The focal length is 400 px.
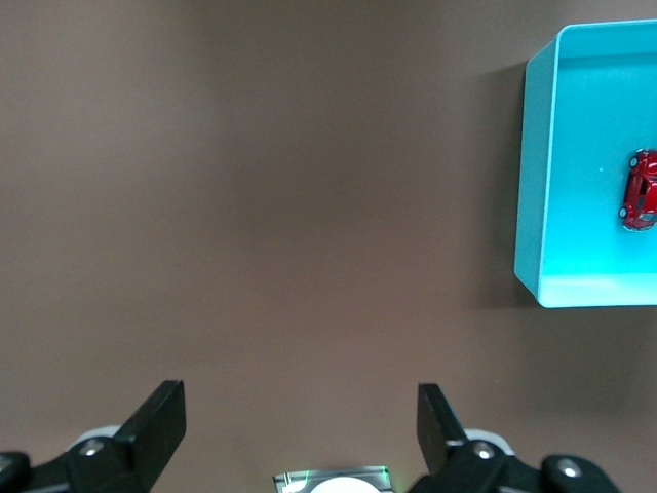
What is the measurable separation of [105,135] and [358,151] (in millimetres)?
367

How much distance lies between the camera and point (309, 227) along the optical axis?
58.5 cm

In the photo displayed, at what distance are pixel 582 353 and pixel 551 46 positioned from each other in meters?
0.446

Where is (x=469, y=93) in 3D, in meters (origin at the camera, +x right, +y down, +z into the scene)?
(0.187, -0.208, 0.533)

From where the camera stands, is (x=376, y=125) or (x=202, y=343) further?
(x=202, y=343)

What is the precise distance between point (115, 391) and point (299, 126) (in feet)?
1.751

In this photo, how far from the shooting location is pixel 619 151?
0.542 m

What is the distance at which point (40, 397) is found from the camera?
2.218ft

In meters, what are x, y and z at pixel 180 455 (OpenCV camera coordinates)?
(-0.264, 0.362, 0.688)

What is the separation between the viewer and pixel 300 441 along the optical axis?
66.8cm

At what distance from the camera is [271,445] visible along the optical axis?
26.52 inches

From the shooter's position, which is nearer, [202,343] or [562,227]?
[562,227]

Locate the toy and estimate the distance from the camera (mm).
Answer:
(642, 189), 527 mm

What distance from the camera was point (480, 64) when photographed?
52.4 cm

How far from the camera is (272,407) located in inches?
25.84

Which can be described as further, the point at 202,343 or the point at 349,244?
the point at 202,343

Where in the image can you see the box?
(539, 175)

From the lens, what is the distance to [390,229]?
580mm

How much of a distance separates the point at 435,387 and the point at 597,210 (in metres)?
0.553
